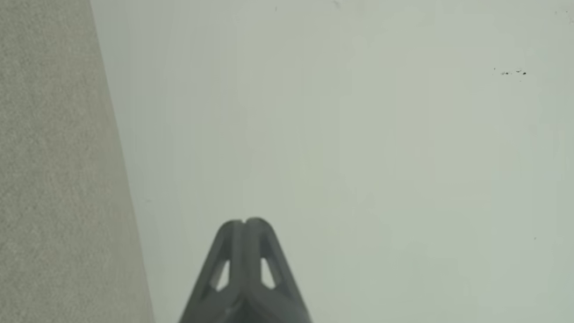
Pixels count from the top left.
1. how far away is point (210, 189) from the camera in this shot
70.2 centimetres
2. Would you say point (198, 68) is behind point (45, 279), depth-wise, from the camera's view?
yes
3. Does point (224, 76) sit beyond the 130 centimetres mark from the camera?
no
